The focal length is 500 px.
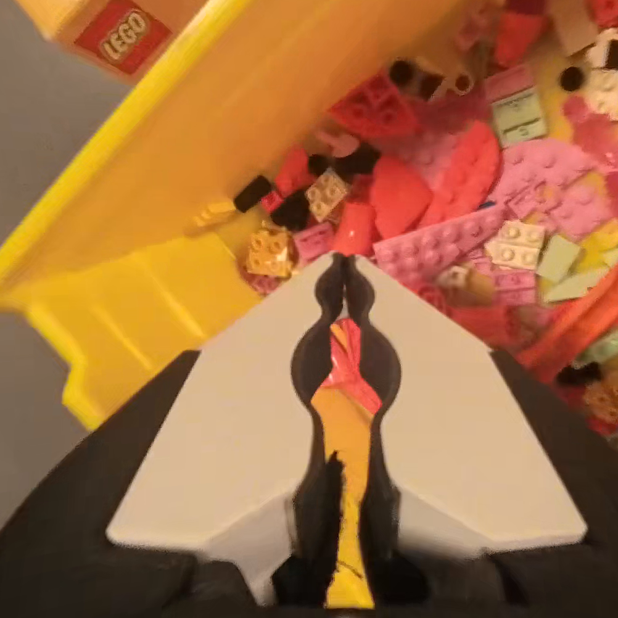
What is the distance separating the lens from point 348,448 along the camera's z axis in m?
0.21

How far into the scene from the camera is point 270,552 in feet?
0.23

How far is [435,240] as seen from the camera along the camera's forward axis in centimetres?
17.7

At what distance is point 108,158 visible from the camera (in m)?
0.11

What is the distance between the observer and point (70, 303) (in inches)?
5.93

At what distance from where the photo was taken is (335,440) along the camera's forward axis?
20.6cm

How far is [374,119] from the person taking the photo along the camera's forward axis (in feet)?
0.58

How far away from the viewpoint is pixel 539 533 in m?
0.06

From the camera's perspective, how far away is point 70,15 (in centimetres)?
14.0

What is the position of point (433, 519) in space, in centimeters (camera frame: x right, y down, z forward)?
(1.7, 2.9, 6.6)
